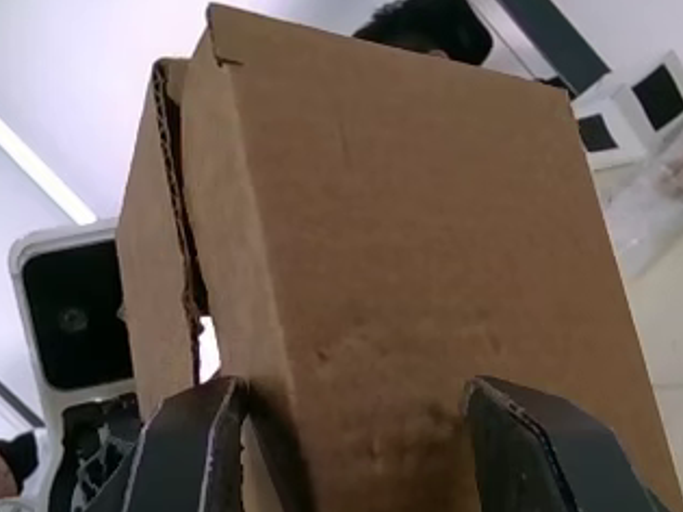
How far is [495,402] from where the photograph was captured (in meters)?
0.086

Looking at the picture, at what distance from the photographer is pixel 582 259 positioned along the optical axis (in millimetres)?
130

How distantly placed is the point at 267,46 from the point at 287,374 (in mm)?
42

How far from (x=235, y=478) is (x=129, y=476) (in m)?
0.011

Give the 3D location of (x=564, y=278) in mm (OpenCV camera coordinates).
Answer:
(33, 4, 126)

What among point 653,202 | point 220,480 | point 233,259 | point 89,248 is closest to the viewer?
point 220,480

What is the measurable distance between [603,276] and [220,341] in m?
0.060

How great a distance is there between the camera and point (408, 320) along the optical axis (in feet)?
0.344

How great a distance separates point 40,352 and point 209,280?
13.5 centimetres

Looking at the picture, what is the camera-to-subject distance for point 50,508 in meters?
0.236

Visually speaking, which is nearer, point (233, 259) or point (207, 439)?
point (207, 439)

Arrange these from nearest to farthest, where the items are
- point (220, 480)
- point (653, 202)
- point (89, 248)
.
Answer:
point (220, 480) → point (89, 248) → point (653, 202)

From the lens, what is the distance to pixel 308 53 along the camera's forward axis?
11.4 centimetres

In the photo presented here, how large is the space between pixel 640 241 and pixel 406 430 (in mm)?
560

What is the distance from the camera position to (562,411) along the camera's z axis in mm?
80

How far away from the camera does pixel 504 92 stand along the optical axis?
0.134 meters

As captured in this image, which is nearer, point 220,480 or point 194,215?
point 220,480

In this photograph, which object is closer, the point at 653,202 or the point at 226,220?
the point at 226,220

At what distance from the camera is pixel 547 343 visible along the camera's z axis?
119 millimetres

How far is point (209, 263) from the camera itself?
0.115 meters

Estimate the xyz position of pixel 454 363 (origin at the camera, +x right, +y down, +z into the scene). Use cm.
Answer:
(1.4, 1.3, 10.6)

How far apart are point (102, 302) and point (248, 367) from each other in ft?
0.465

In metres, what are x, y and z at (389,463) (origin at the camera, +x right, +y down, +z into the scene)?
(0.005, 0.023, 0.094)
